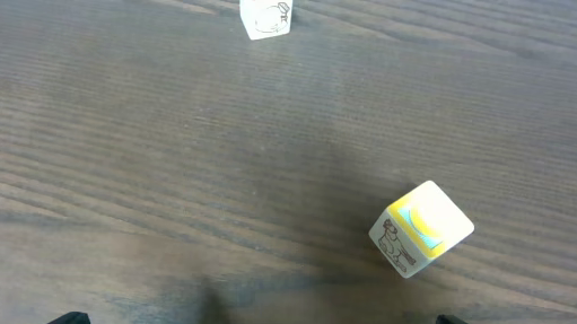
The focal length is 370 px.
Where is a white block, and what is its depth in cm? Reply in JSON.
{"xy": [421, 226], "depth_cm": 16.2}
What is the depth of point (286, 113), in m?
0.232
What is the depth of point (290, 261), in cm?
18.8
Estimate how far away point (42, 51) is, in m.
0.253
